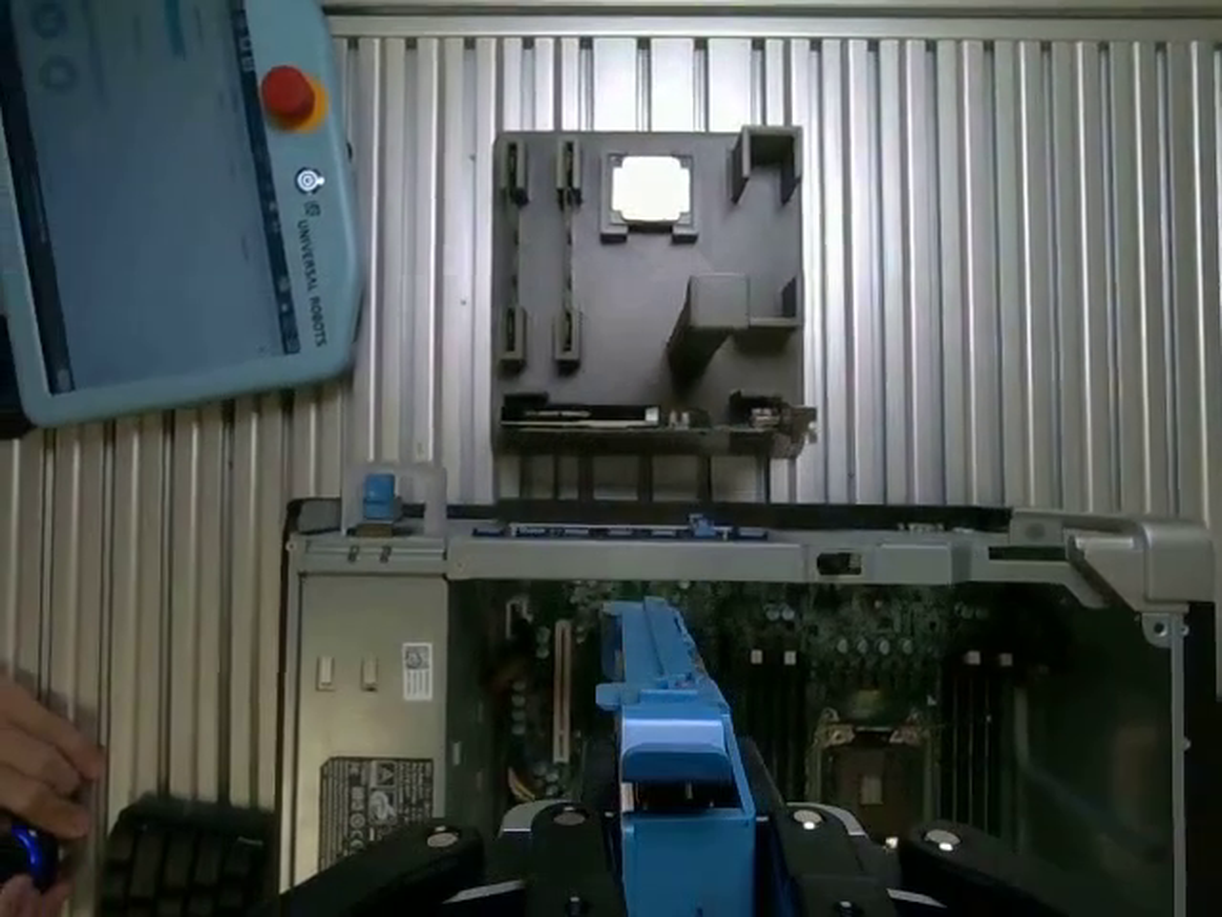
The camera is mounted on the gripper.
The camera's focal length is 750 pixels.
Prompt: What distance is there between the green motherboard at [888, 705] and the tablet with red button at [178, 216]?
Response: 54.9 cm

